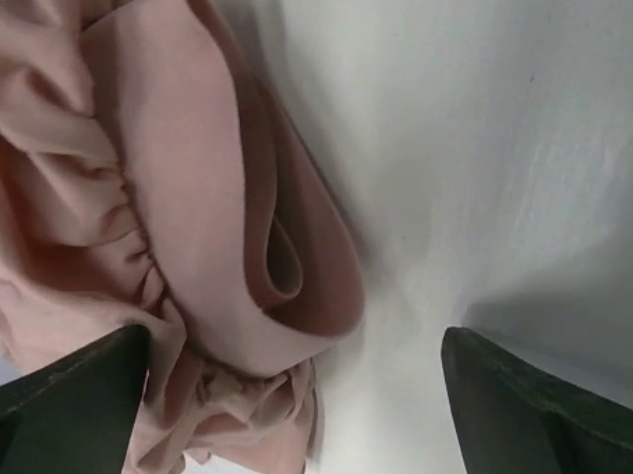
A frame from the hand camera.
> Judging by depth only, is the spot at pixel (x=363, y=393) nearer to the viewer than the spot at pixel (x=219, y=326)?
No
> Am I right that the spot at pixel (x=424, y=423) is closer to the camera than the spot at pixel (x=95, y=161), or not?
No
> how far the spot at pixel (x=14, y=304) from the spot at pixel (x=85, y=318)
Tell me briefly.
Best guess: 3.0 cm.
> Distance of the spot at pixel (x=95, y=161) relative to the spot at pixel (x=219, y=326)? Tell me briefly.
Around 5.6 cm, point to point.
